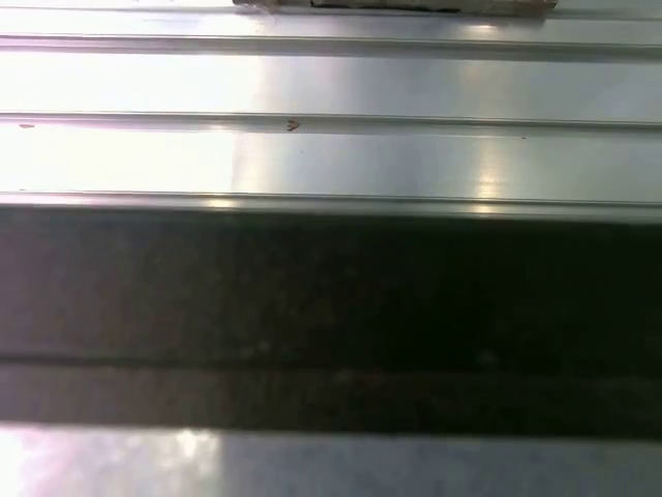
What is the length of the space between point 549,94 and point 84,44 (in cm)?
23.3

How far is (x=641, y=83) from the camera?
0.200 metres

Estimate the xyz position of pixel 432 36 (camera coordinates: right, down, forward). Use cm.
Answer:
(5.2, -10.9, 20.5)

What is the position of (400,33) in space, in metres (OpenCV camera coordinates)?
(0.036, -0.110, 0.205)

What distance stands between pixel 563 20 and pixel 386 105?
10.1cm

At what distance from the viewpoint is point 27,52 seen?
0.204m

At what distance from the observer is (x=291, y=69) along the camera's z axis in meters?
0.203

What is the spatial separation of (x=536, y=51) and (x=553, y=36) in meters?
0.011

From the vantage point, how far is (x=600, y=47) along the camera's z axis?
203mm

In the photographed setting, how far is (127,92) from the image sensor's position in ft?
0.658

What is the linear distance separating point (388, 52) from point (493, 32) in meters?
0.054

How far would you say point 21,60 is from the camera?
20.3 centimetres

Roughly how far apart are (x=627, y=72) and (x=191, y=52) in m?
0.217

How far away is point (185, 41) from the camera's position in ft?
0.669

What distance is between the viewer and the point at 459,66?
20.3 centimetres

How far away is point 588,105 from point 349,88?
0.117m

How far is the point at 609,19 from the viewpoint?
0.205 metres

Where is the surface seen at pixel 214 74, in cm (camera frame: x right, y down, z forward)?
(-5.6, -8.9, 20.2)
